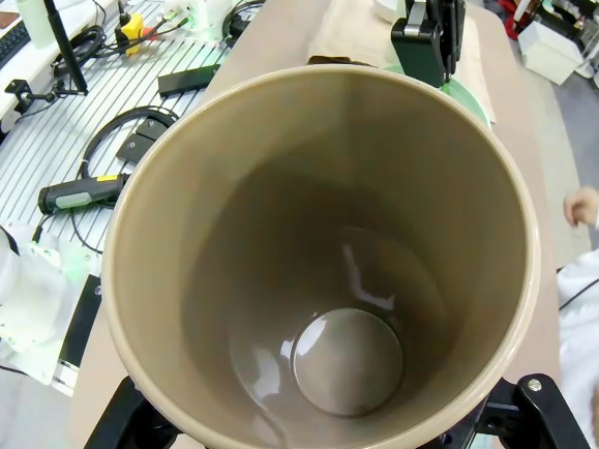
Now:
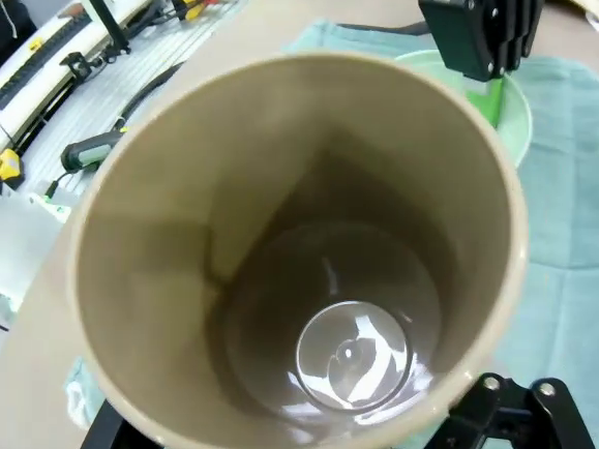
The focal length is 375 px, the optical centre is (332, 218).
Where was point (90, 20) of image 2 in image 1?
[29, 40]
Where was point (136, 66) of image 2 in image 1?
[84, 101]
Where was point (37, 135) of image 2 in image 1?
out of view
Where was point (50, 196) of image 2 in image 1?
[37, 241]
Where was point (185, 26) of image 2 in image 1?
[126, 62]
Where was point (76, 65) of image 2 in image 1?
[23, 96]
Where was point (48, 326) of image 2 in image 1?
[124, 366]
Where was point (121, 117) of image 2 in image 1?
[85, 160]
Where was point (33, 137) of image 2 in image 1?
out of view
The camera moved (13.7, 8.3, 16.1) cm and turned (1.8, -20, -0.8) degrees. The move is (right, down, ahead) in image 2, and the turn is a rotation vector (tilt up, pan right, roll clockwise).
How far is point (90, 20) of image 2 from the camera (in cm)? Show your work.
Same point in image 1: (29, 40)
Lens distortion: too large to triangulate
Depth: about 78.6 cm
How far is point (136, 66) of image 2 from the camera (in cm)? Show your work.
Same point in image 1: (84, 101)
Lens distortion: too large to triangulate
Depth: about 69.0 cm
